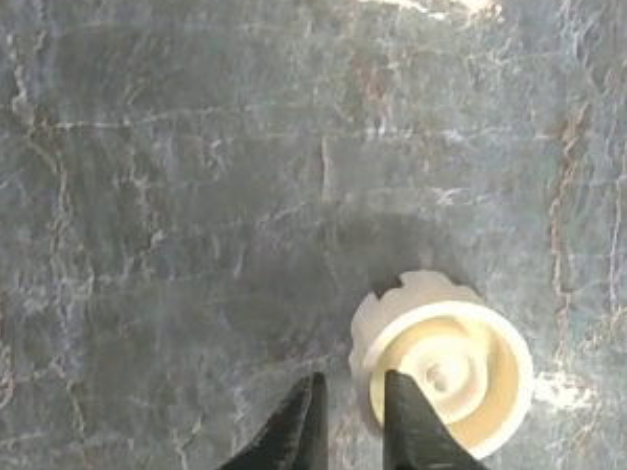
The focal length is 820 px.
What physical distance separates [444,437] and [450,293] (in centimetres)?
5.0

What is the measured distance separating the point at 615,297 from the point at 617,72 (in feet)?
0.15

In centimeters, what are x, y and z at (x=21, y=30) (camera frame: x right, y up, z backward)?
(-5.2, 3.7, -15.4)

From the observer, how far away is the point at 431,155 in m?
0.16

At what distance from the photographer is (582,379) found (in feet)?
0.58

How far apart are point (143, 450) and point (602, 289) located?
10.3 centimetres

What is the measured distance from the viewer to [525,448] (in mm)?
178

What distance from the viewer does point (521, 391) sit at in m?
0.15

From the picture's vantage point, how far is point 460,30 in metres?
0.16

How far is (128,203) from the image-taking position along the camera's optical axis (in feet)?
0.53

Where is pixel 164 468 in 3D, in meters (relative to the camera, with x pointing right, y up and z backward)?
(-0.032, -0.050, -0.173)

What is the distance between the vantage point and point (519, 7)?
15.9 centimetres

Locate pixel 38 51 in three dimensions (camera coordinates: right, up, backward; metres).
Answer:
(-0.050, 0.033, -0.154)

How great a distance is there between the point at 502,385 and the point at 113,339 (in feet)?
0.25

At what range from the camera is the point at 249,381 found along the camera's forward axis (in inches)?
6.71

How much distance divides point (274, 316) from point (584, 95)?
0.08 meters

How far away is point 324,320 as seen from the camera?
169 millimetres

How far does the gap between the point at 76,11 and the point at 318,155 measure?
0.168ft
